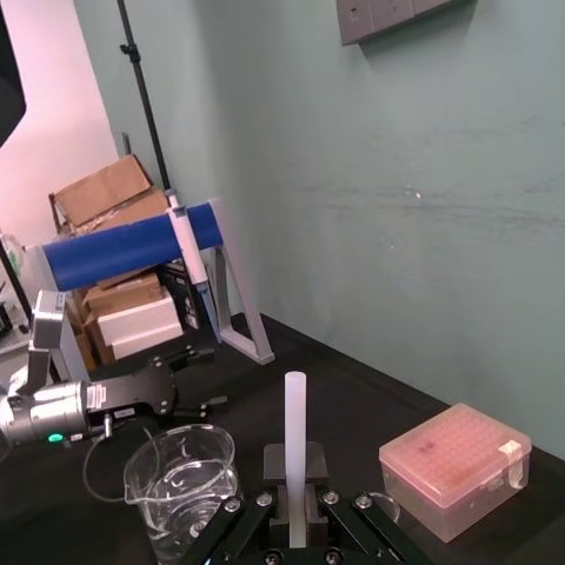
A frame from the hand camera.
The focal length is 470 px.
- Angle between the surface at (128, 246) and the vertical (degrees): 12
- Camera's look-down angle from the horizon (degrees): 18
